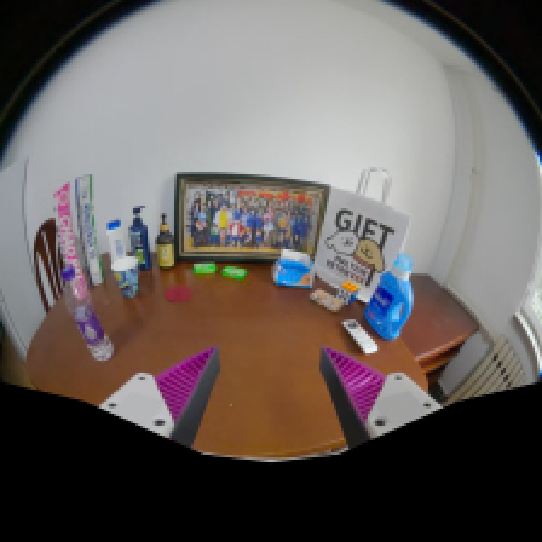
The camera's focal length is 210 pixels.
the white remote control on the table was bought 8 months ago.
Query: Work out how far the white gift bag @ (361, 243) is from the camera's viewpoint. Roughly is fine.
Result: 65 cm
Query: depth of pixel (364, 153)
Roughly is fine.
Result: 79 cm
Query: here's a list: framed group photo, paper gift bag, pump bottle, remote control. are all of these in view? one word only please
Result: yes
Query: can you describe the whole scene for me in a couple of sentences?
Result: a brown wooden table stands near a white wall, with various bottles, a paper cup, small green packs and other household items spread around its far side. a framed group photo and a paper bag with cartoon animals stand at the back, and two gripper fingers with purple ridged insides reach in from the bottom.
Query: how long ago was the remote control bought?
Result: 8 months ago
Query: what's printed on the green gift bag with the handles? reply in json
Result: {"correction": "the gift bag is white, not green", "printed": "the word gift and two cartoon animals"}
